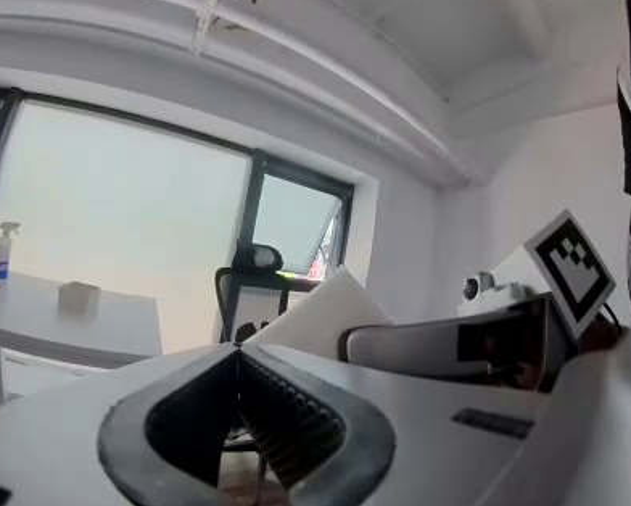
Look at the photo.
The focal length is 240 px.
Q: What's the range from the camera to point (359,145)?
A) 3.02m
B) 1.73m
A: B) 1.73m
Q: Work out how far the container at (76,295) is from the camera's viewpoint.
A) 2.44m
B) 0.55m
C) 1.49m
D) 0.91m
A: B) 0.55m
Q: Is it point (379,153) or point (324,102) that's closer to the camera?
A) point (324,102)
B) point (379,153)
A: A) point (324,102)
